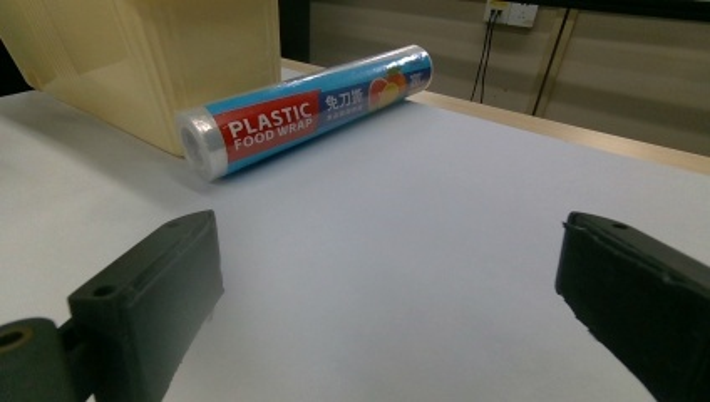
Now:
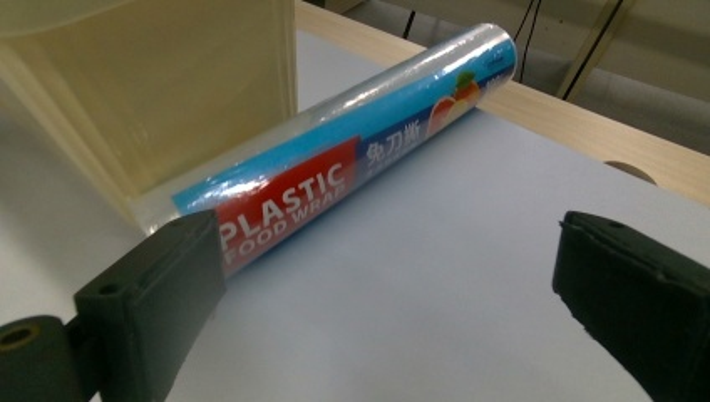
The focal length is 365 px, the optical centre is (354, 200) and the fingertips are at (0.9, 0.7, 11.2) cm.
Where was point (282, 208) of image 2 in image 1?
[271, 121]
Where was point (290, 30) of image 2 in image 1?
[275, 21]
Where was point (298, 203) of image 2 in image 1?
[281, 121]
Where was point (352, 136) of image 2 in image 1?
[315, 88]
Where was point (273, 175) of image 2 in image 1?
[265, 101]
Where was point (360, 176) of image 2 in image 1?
[323, 118]
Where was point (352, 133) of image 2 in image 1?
[315, 87]
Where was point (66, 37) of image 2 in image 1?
[163, 5]
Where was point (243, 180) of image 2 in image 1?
[247, 102]
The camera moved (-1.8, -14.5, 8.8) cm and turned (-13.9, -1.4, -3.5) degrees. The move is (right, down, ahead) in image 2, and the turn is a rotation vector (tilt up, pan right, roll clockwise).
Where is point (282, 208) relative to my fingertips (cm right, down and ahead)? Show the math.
In image 1: (271, 121)
Lens distortion: small
Corrected for the turn = (271, 121) rotated by (13.9, 1.4, 3.5) degrees = (282, 17)
Disparity in y = 17 - 208 = -191 px
Pixels from centre = 17 - 200 = -183 px
Depth = (focal length * move down - pixels from centre * move ahead) / disparity = (365 * (-14.5) - (-183) * 8.8) / (-191) = (-5292.5 - (-1610.4)) / (-191) = -3682.1 / (-191) = 19.3 cm
Right of the camera = (x - centre x) * depth / focal length = (282 - 354) * 19.3 / 365 = -3.8 cm
Down from the camera = (y - centre y) * depth / focal length = (208 - 200) * 19.3 / 365 = 0.4 cm
Offset = (right, down, depth) - fingertips = (-3.8, 0.4, 19.3) - (0.9, 0.7, 11.2) = (-4.7, -0.3, 8.1) cm
If I closed now, would that point be between the fingertips? no
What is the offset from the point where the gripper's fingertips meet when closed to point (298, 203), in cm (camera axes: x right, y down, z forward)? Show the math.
In image 1: (281, 121)
Lens distortion: small
Corrected for the turn = (281, 121) rotated by (13.9, 1.4, 3.5) degrees = (292, 17)
Disparity in y = 17 - 203 = -186 px
Pixels from centre = 17 - 200 = -183 px
Depth = (focal length * move down - pixels from centre * move ahead) / disparity = (365 * (-14.5) - (-183) * 8.8) / (-186) = (-5292.5 - (-1610.4)) / (-186) = -3682.1 / (-186) = 19.8 cm
Right of the camera = (x - centre x) * depth / focal length = (298 - 354) * 19.8 / 365 = -3.0 cm
Down from the camera = (y - centre y) * depth / focal length = (203 - 200) * 19.8 / 365 = 0.2 cm
Offset = (right, down, depth) - fingertips = (-3.0, 0.2, 19.8) - (0.9, 0.7, 11.2) = (-3.9, -0.5, 8.6) cm
If I closed now, would that point be between the fingertips? no
